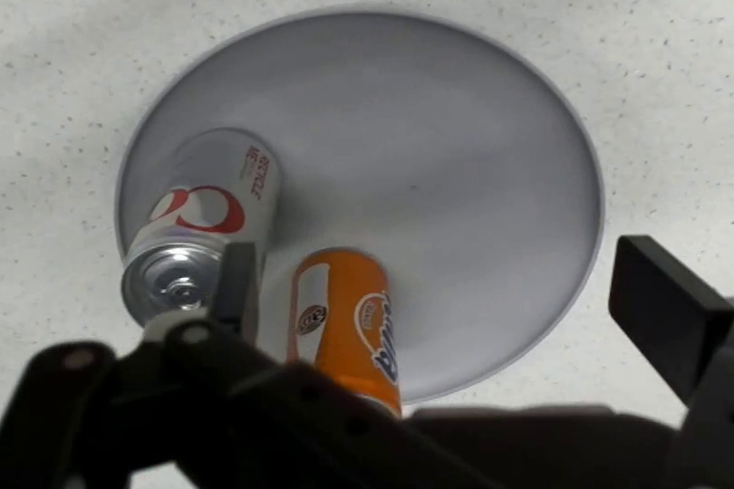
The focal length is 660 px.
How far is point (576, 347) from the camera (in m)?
0.424
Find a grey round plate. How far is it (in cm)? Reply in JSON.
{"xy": [427, 140], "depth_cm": 34.5}
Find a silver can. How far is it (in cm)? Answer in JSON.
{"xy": [214, 210], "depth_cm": 27.5}
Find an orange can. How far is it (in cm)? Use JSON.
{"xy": [342, 312], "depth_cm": 33.4}
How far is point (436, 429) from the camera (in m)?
0.091
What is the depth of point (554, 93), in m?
0.316
